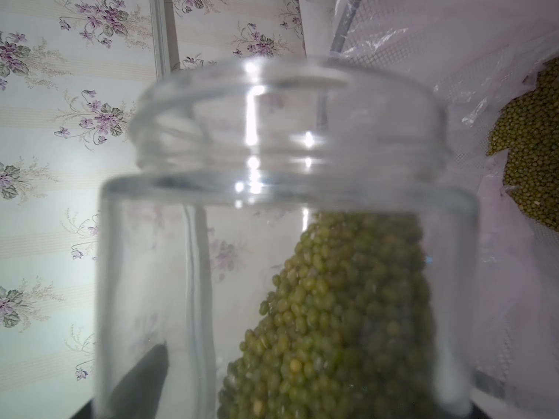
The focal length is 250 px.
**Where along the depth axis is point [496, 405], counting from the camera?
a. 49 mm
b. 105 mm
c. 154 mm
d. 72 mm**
b

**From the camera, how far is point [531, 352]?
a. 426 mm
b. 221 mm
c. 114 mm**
c

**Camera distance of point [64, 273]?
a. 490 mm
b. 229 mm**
a

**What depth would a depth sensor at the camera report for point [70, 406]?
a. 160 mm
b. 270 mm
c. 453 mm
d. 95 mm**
c

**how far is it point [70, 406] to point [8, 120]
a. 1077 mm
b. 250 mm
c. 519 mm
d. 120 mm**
c

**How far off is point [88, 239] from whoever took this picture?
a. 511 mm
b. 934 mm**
a

